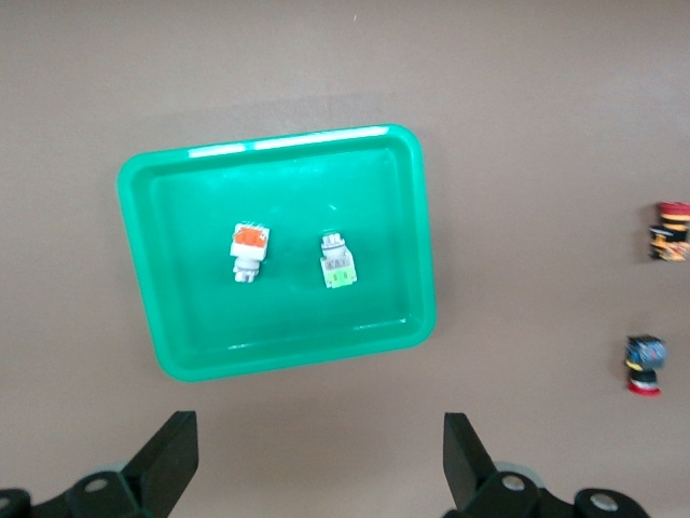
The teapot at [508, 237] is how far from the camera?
No teapot in view.
Please tell me the depth of the spot at pixel [249, 300] as seen from the camera.
50.7 centimetres.
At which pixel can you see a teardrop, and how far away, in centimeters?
Can't see any teardrop.
